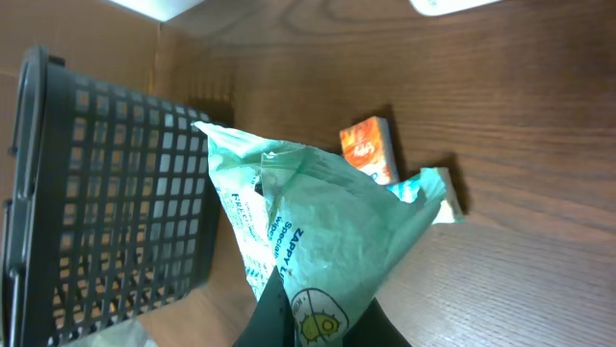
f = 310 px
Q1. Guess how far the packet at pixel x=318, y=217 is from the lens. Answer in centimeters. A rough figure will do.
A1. approximately 7 centimeters

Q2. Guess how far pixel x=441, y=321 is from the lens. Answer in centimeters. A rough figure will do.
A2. approximately 30 centimeters

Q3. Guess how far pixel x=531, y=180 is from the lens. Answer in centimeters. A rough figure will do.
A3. approximately 26 centimeters

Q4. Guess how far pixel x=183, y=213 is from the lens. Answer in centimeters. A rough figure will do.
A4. approximately 51 centimeters

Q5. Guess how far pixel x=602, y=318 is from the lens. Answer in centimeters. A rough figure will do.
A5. approximately 22 centimeters

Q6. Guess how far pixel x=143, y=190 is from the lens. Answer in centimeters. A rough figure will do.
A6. approximately 45 centimeters

